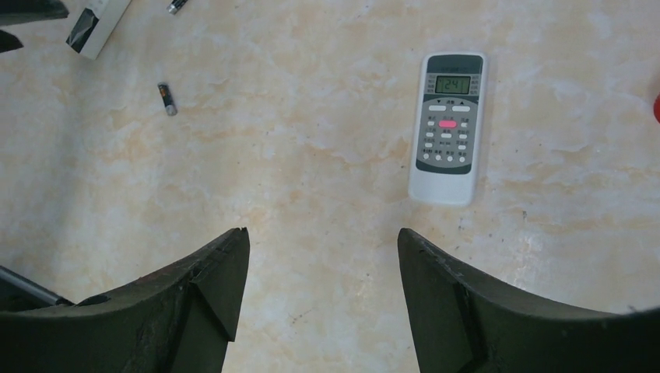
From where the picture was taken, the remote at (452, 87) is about 0.286 m away.
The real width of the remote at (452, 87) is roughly 0.053 m.
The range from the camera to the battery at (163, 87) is 0.394 m.
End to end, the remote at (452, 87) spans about 0.131 m.
